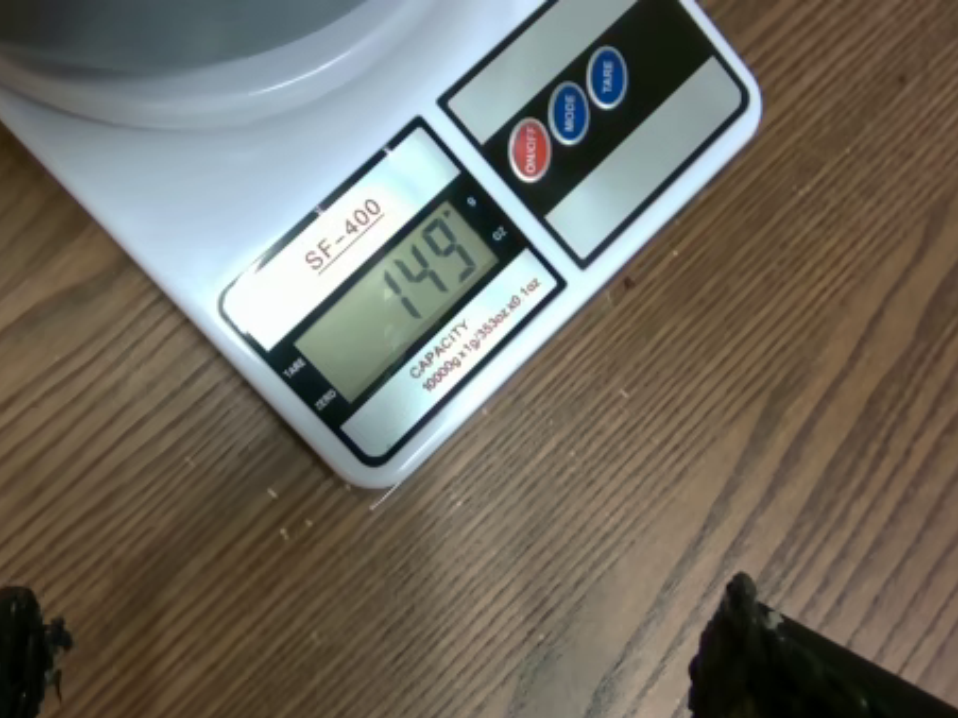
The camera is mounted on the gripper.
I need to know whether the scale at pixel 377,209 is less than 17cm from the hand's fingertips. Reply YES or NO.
YES.
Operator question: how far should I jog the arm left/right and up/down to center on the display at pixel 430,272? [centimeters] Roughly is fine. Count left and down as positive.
(-1, -2)
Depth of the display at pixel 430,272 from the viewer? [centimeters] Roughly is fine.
17
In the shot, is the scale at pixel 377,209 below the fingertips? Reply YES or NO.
NO.
